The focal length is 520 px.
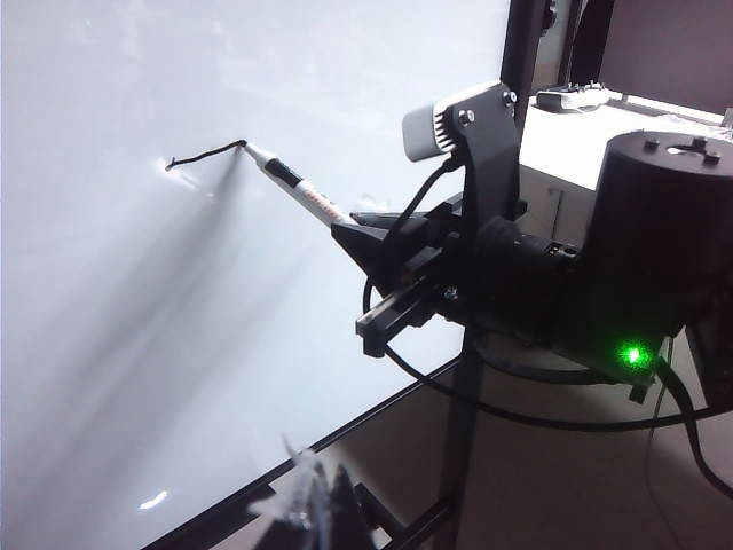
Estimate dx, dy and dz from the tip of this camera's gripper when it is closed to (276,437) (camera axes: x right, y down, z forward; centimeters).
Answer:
(-9.3, 12.7, 44.1)

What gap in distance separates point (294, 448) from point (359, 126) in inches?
13.60

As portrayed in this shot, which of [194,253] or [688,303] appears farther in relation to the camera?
[194,253]

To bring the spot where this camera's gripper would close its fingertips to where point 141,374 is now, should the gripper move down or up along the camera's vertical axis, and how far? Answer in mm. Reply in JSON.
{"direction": "down", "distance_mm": 37}

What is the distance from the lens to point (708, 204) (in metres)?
0.195

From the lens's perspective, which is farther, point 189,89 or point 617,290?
point 189,89

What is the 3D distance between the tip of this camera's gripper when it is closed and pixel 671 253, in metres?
0.174

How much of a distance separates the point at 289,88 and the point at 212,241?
127 millimetres

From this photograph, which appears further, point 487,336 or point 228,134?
point 228,134

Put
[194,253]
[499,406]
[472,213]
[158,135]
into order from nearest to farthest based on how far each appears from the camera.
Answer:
[472,213] < [158,135] < [194,253] < [499,406]

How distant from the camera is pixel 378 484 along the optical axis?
136.3cm

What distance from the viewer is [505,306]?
0.891 feet

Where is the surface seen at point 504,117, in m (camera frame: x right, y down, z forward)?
(0.068, -0.084, 0.276)

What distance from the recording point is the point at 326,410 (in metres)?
0.575

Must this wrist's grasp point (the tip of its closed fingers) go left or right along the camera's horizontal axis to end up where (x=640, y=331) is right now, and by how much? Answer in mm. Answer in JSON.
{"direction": "right", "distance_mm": 123}

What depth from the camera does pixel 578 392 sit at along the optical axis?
163.9 cm

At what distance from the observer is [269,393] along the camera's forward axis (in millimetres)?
503

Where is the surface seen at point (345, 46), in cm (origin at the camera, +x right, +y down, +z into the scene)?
(-2.4, -17.6, 39.9)

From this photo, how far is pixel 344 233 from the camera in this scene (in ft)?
1.086

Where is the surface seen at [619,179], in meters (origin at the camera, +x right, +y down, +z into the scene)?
(0.099, -0.039, 0.212)

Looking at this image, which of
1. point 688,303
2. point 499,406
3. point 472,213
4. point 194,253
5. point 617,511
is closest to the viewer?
point 688,303

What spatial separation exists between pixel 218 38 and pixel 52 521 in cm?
38.2

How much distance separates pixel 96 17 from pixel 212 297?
20.5cm

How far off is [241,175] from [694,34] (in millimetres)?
1541

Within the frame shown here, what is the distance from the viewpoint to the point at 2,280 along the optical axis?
313 mm

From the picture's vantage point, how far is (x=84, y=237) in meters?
0.333

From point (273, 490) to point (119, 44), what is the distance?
0.442 meters
